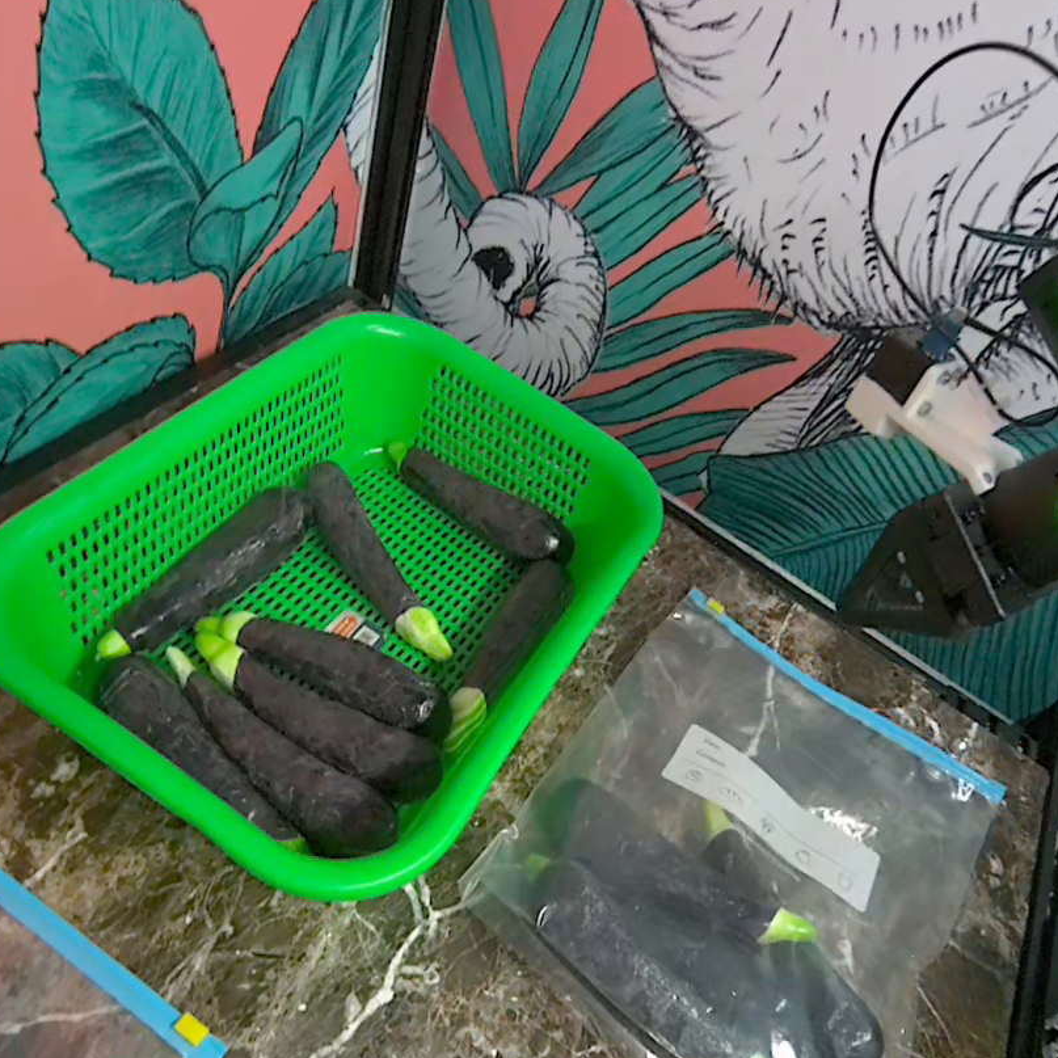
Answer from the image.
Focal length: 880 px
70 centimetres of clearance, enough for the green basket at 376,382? yes
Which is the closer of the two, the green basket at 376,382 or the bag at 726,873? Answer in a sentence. Comparing the green basket at 376,382 and the bag at 726,873, the smaller distance from the camera belongs to the bag.
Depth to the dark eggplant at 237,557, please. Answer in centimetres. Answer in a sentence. Measured from the camera, the dark eggplant at 237,557 is 55.2 centimetres away.
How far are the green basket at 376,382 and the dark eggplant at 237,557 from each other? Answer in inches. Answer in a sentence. In the real scene, the green basket at 376,382 and the dark eggplant at 237,557 are separated by 7.1 inches, point to point.
